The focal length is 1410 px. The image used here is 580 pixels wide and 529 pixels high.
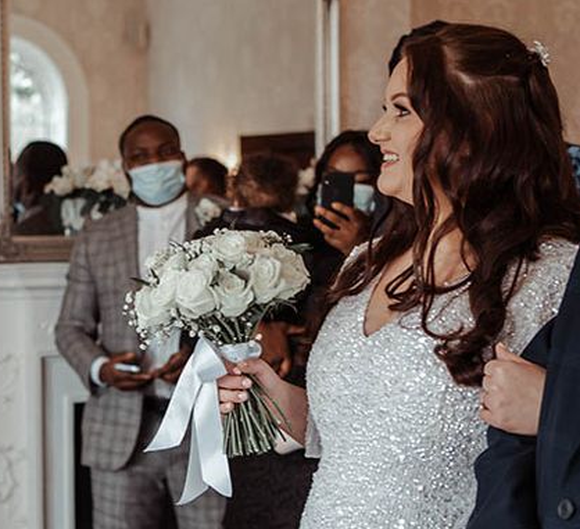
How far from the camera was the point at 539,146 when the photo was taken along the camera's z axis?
6.97 feet

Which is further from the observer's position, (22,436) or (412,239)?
(22,436)

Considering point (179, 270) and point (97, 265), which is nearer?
point (179, 270)

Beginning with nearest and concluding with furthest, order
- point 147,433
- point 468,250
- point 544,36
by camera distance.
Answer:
point 468,250 < point 147,433 < point 544,36

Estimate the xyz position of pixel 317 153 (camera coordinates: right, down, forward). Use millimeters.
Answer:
(88, -361, 4612)

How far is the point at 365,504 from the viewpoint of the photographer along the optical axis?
6.87ft

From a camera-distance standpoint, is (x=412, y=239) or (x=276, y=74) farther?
(x=276, y=74)

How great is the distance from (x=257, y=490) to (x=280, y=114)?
1.44 m

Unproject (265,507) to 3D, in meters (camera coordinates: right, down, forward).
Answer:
(-0.06, 0.62, 3.62)

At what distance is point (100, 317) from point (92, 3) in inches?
39.4

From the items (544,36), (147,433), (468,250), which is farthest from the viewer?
(544,36)

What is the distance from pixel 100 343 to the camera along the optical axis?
13.4 feet

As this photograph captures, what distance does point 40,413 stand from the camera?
166 inches

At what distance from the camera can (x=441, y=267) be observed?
217cm

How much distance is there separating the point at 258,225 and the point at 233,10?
130 cm

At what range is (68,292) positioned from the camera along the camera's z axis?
4087 mm

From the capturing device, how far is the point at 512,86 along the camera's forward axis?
2.13 metres

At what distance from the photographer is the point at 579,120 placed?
17.4 feet

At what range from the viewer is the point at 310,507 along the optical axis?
7.22 ft

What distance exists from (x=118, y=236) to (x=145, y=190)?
182mm

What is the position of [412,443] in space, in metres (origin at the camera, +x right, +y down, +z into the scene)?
(0.18, 0.26, 2.08)

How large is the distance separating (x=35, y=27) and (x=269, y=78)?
2.57 feet

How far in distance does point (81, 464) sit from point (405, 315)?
7.90ft
